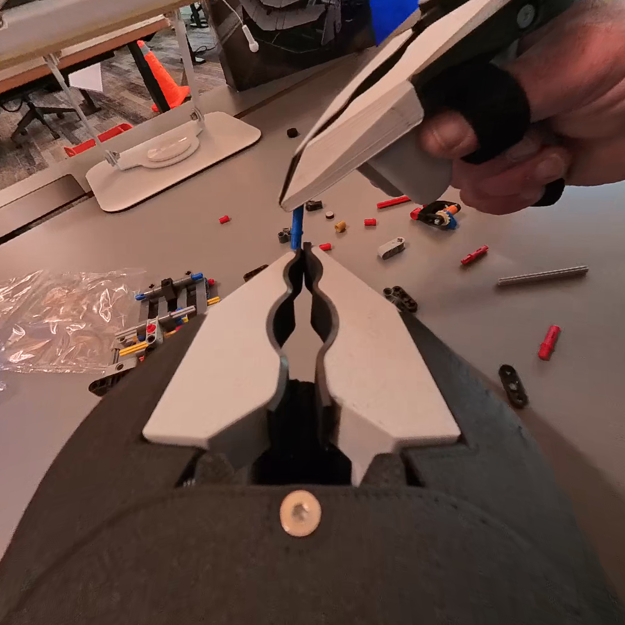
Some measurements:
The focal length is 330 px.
Let me know the depth of the grey desk at (606, 375). [meters] 0.184 metres
Estimate depth: the slim blue plastic pin at (297, 227). [meters] 0.150 metres
Give an estimate of the distance between the slim blue plastic pin at (297, 227) and the grey desk at (606, 375). [meters] 0.182 metres
